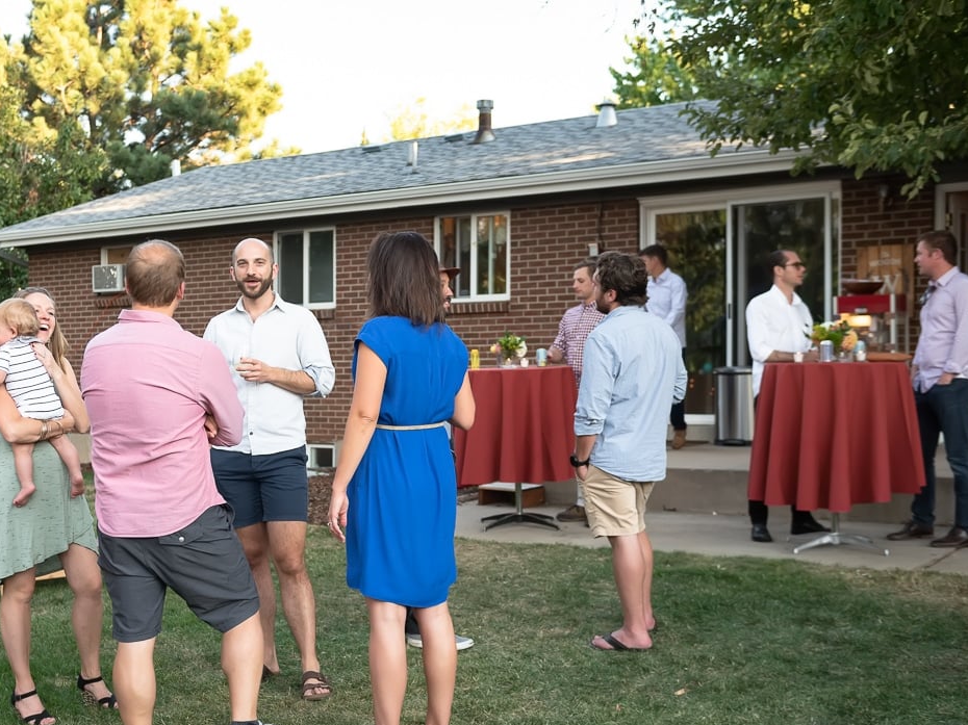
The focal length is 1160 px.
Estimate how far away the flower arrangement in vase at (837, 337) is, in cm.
791.0
